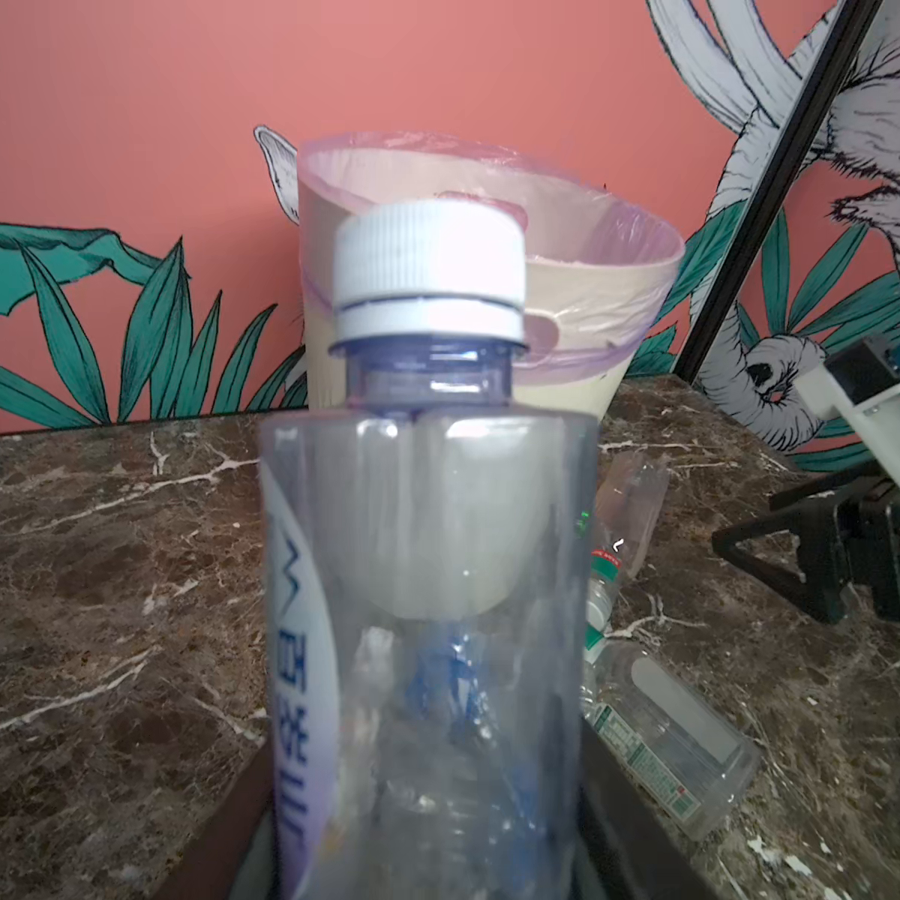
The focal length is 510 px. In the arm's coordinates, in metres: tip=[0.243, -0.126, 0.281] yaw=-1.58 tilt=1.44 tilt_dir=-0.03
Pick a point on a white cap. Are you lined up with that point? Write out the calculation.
White cap: pixel (428, 270)
Spot straight below the gripper: (422, 726)
Offset right in the picture ≈ -0.011 m
Offset up in the picture ≈ 0.015 m
Picture right, in the arm's axes = (cos(yaw), sin(yaw)) = (cos(-1.58), sin(-1.58)) = (-0.009, -1.000)
Picture up, in the arm's axes = (-sin(yaw), cos(yaw)) = (1.000, -0.009)
Move = offset right × picture right + offset up × picture up = -0.011 × (-0.009, -1.000) + 0.015 × (1.000, -0.009) = (0.015, 0.011) m
New position = tip + move = (0.243, -0.126) + (0.015, 0.011) = (0.258, -0.115) m
Length of the move = √(0.015² + 0.011²) = 0.019 m
Lined up (within 0.02 m)? 0.019 < 0.02, so yes
